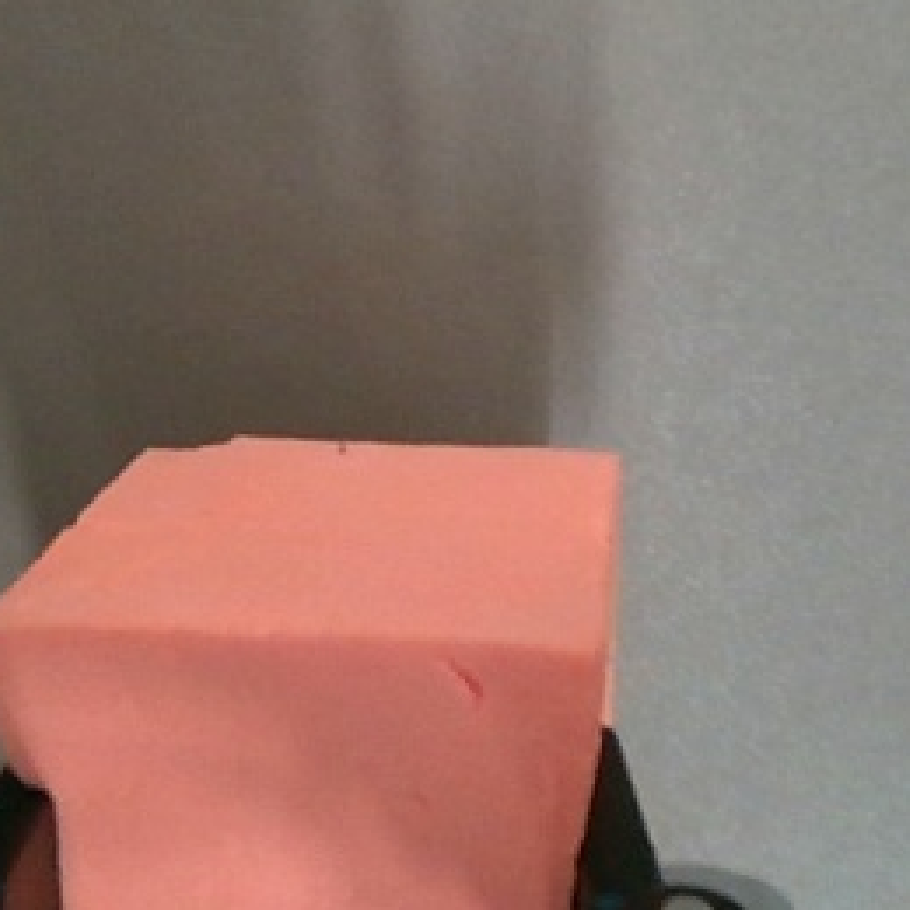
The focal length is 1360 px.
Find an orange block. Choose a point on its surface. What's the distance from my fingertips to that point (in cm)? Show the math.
Where the fingertips would meet: pixel (324, 836), depth ≈ 16.4 cm
Orange block: pixel (302, 673), depth ≈ 12.7 cm
Ahead = object depth - fingertip depth = 12.7 - 16.4 = -3.7 cm
Right of the fingertips ≈ 0.0 cm
Down from the fingertips ≈ -2.9 cm
Straight-line distance = sqrt(ahead^2 + right^2 + down^2) = sqrt((-3.7)^2 + 0.0^2 + (-2.9)^2) = 4.7 cm
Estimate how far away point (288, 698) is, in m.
0.128
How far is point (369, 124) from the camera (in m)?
0.193
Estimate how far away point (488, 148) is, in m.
0.193
